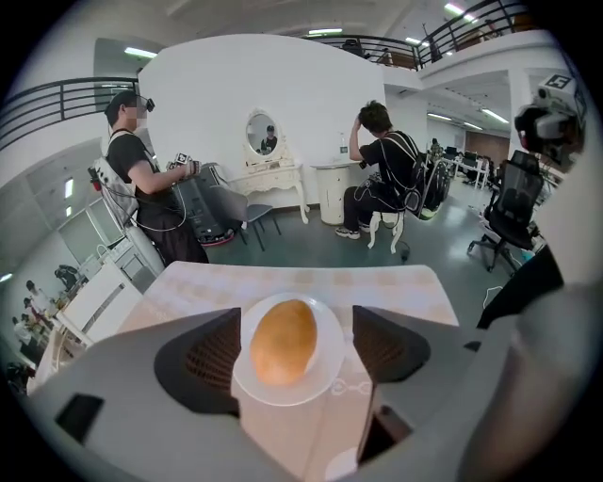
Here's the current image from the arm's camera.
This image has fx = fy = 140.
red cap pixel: not in view
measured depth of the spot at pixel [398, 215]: 98.5 cm
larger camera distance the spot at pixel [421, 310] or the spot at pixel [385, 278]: the spot at pixel [385, 278]
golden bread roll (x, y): [283, 341]
